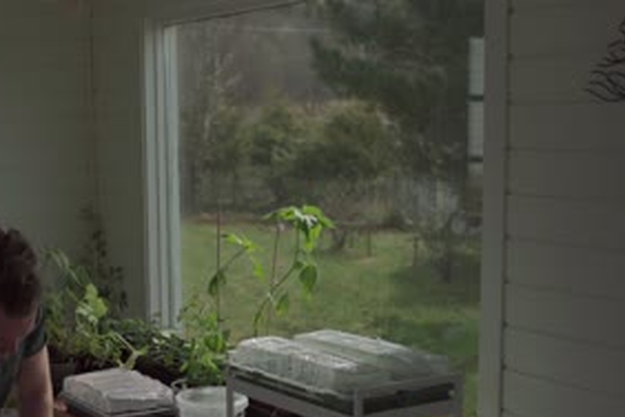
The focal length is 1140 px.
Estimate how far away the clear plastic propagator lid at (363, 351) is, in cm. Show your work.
Opposite edges: (303, 332), (443, 373)
Real span ~ 37.6 cm
Apparent span = sqrt((443 - 303)**2 + (373 - 332)**2) = 146 px
Distance from the camera = focal length * real span / apparent span = 1140 * 37.6 / 146 = 293.6 cm
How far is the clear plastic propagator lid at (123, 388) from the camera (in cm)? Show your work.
Opposite edges: (62, 396), (167, 385)
Real span ~ 35.7 cm
Apparent span = sqrt((167 - 62)**2 + (396 - 385)**2) = 106 px
Distance from the camera = focal length * real span / apparent span = 1140 * 35.7 / 106 = 383.9 cm
